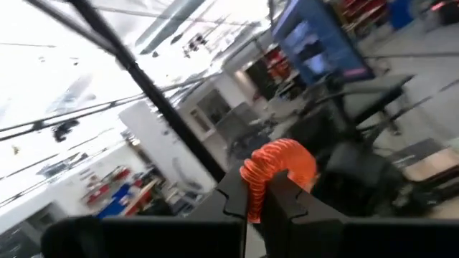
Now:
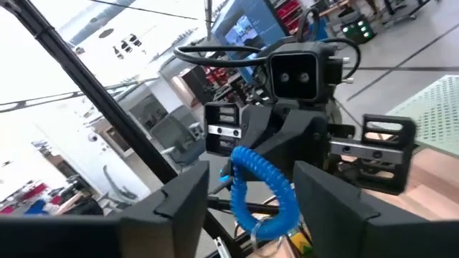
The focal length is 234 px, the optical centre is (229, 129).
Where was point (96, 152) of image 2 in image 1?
[167, 145]
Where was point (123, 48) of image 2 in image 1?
[190, 48]
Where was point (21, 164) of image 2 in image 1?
[112, 151]
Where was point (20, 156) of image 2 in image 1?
[112, 144]
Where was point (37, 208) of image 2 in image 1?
[124, 190]
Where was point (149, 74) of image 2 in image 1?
[213, 70]
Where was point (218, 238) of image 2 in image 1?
hidden
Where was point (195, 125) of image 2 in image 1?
[255, 122]
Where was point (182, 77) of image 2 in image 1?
[245, 71]
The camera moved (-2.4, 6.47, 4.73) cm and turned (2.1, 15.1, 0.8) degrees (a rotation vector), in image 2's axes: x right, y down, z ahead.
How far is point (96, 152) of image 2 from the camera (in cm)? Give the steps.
Match in image 1: (167, 145)
Lens distortion: small
Without the rotation = (167, 145) rotated by (-2.1, -15.1, -0.8) degrees = (94, 157)
Disparity in y = 157 - 152 = 5 px, too small to triangulate
Depth ≈ 333.8 cm
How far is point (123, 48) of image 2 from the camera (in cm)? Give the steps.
Match in image 1: (190, 48)
Lens distortion: small
Without the rotation = (190, 48) rotated by (-2.1, -15.1, -0.8) degrees = (122, 52)
Disparity in y = 52 - 48 = 4 px, too small to triangulate
Depth ≈ 465.9 cm
